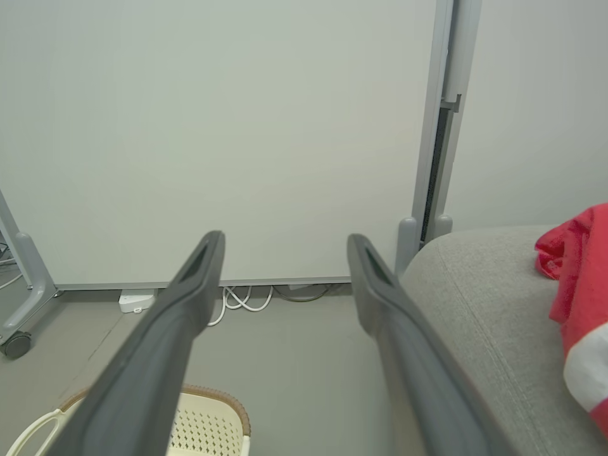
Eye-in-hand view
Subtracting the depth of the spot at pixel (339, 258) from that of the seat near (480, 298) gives -43.1 cm.
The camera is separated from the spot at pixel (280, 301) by 83.5 cm.
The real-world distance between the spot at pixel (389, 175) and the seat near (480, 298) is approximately 38.4 cm.
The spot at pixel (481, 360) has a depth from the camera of 28.2 cm.
